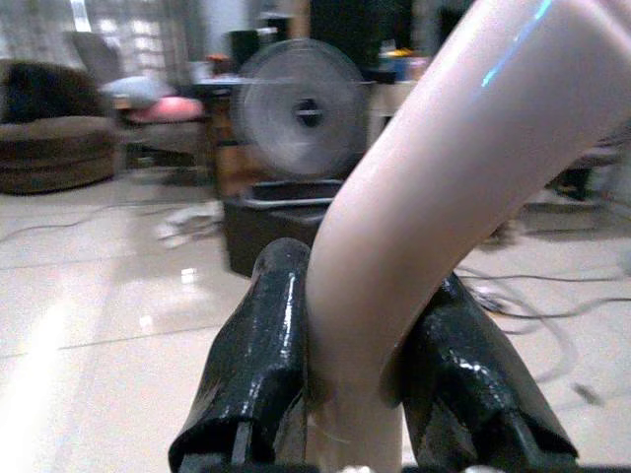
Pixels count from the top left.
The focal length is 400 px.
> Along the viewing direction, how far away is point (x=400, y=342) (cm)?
Roughly 6.6 cm.
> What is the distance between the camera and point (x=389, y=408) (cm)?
Roughly 7.6 cm.
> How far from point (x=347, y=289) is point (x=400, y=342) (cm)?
Roughly 1.3 cm.
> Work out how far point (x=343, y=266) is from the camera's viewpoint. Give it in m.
Roughly 0.063 m.
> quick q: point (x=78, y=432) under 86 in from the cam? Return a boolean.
True
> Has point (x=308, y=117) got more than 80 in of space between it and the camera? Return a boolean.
False
